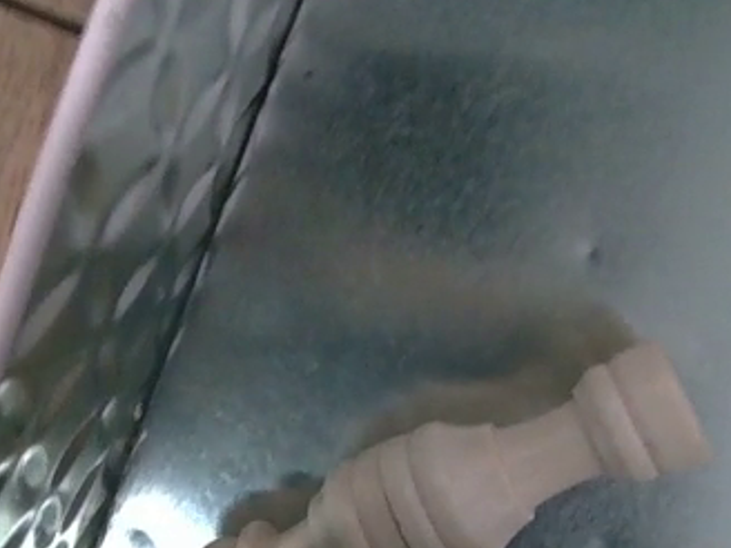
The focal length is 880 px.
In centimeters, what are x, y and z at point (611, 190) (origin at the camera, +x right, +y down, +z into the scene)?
(2.7, -0.9, 9.6)

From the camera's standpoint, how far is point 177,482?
0.342ft

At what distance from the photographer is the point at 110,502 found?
104 millimetres

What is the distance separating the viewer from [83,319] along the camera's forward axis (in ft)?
0.228

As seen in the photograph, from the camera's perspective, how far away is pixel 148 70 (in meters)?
0.061

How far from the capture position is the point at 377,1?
0.096 metres

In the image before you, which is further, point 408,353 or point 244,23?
point 408,353

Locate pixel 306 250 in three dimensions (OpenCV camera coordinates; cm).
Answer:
(-0.7, -0.3, 10.0)

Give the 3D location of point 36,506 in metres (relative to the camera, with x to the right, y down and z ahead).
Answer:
(-0.030, 0.021, 0.077)

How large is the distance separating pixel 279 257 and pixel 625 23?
0.045 metres

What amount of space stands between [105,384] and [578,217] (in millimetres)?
53

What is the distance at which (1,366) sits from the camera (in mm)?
57

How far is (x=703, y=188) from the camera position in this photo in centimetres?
9.5

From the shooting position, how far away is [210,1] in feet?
0.224

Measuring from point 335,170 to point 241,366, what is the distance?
0.083 ft

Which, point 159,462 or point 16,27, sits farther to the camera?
point 159,462

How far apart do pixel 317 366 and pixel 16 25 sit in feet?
0.155

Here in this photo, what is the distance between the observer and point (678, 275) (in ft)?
0.315

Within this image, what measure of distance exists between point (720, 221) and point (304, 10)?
5.1cm
